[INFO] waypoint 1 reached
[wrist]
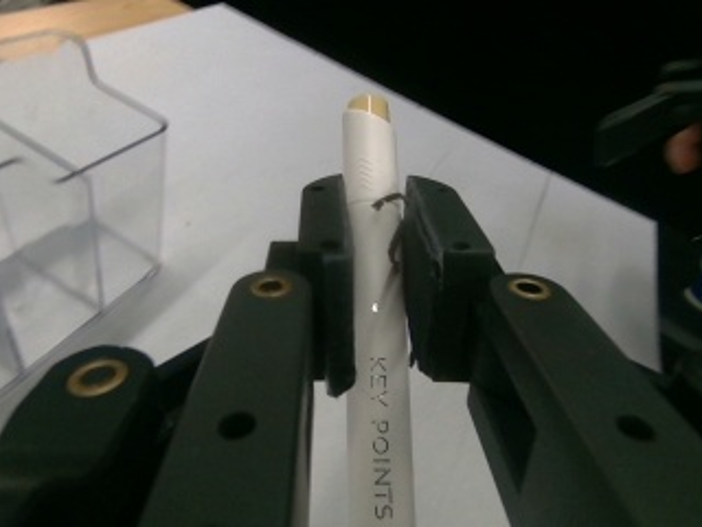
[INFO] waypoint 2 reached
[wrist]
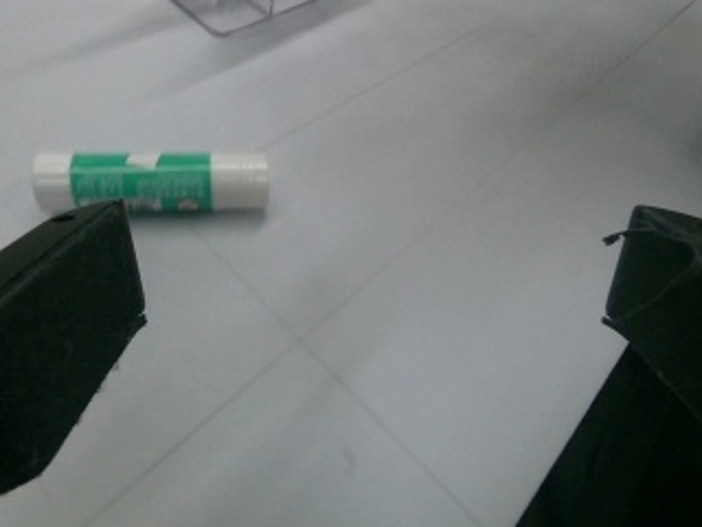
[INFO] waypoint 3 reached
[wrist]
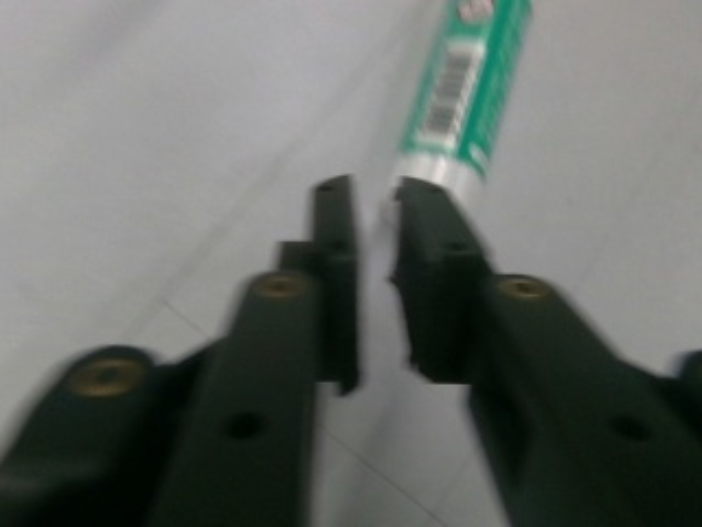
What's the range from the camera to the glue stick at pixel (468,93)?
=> Somewhere near 12.6 cm.
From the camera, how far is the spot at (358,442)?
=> Roughly 12.6 cm from the viewpoint.
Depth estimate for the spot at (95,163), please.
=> Estimated at 13.3 cm.
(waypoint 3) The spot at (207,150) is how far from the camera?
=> Approximately 13.8 cm.
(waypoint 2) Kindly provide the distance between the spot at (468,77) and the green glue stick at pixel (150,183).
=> Straight line: 22.1 cm.
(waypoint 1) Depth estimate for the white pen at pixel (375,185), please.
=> Around 10.5 cm.
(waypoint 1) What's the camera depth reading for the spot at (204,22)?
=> That's 48.6 cm.
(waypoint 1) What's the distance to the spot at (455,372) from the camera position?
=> 8.9 cm, roughly.
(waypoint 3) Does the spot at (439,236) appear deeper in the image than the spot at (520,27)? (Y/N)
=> N
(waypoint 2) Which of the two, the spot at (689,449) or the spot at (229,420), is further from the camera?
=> The spot at (689,449) is farther.
